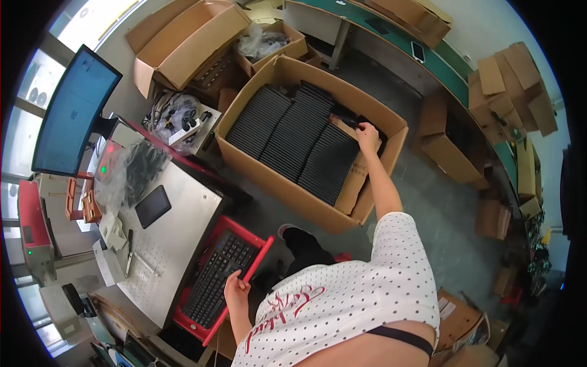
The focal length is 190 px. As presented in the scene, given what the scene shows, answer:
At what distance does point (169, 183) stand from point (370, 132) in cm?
63.5

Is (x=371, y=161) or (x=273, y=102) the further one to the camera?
(x=273, y=102)

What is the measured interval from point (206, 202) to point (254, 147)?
29.7cm

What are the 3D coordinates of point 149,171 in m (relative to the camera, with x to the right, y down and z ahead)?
(-0.446, -0.063, 0.474)

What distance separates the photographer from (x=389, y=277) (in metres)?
0.18

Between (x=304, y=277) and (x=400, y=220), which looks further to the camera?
(x=304, y=277)

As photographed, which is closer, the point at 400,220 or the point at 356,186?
the point at 400,220

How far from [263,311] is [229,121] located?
0.66 meters

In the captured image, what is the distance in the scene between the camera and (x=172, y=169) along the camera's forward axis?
20.25 inches

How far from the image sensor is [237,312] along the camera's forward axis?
1.217ft

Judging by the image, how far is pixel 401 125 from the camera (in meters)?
0.62

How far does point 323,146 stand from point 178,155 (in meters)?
0.71

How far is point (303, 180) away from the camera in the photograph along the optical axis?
0.69m

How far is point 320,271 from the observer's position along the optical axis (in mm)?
363

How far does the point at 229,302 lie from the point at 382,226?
385 millimetres

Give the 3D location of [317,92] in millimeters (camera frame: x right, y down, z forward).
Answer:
(119, -419, 711)

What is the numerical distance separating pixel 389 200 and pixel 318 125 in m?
0.45

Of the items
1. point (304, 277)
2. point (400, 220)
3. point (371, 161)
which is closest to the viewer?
point (400, 220)

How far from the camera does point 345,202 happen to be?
72.8cm

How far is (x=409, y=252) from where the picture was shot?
0.20 meters

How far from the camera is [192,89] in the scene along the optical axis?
3.128 feet

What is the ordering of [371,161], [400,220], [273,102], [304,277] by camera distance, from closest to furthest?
[400,220] < [304,277] < [371,161] < [273,102]

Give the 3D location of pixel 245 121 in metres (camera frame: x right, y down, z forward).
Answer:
(-0.177, -0.282, 0.705)
